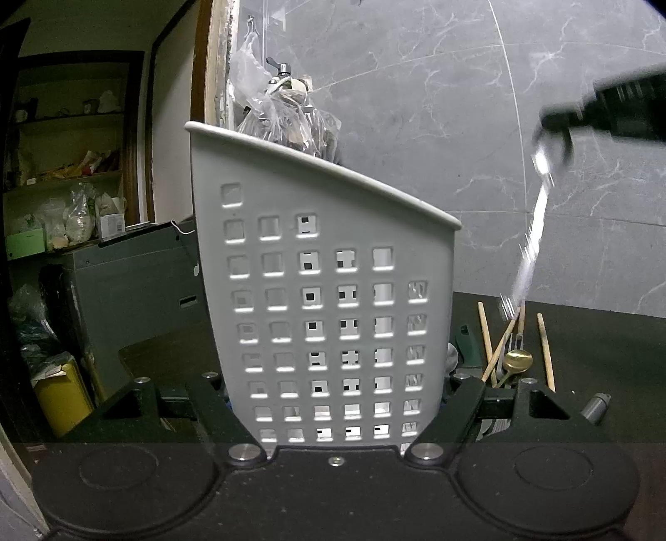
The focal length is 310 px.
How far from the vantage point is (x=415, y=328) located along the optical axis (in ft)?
0.294

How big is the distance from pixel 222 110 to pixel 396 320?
78.5 cm

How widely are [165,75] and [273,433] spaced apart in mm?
1820

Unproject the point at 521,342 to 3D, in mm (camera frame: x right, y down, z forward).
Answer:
(203, 60, 298)

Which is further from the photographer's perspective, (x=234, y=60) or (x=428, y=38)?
(x=234, y=60)

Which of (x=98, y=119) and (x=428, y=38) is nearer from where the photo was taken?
(x=428, y=38)

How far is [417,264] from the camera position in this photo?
8.3 cm

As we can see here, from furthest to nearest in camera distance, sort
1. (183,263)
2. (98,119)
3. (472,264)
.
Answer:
(98,119)
(183,263)
(472,264)

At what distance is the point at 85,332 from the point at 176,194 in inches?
29.97

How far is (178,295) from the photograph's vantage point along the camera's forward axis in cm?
100.8

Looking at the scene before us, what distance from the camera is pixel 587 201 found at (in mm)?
348

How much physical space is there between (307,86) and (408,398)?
0.736 m

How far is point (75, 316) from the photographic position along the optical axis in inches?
31.37

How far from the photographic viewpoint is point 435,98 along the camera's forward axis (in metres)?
0.461

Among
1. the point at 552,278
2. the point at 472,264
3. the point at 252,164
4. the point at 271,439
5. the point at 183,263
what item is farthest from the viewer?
the point at 183,263

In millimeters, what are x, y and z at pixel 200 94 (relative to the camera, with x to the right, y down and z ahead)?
(-366, -516, 658)

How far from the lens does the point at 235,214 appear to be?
8.0cm

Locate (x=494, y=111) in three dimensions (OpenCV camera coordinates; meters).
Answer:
(0.257, -0.288, 0.404)

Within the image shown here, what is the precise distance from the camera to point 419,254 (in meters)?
0.082

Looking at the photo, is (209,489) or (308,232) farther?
(308,232)

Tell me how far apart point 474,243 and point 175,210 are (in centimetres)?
129.2

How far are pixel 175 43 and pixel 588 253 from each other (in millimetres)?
1869

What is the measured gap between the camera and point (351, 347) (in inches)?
3.57
